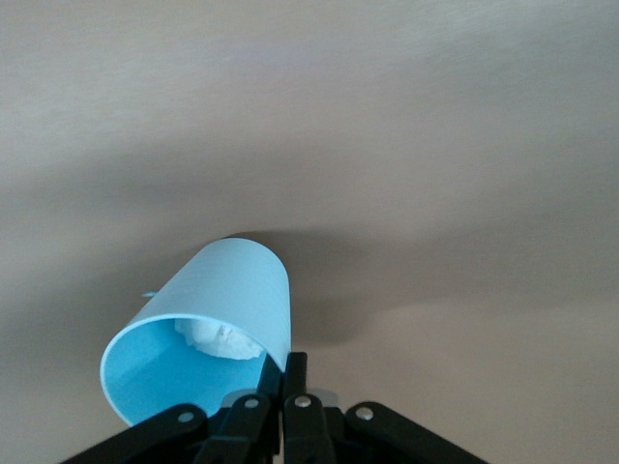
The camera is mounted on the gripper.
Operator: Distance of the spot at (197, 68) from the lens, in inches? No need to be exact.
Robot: 7in
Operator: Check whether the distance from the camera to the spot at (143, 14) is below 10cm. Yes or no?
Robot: no
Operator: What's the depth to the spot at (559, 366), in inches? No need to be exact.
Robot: 9in
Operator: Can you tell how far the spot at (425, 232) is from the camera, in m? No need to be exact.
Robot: 0.20m
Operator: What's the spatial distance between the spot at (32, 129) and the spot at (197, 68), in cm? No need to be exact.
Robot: 9cm
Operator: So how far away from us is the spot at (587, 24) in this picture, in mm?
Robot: 160mm
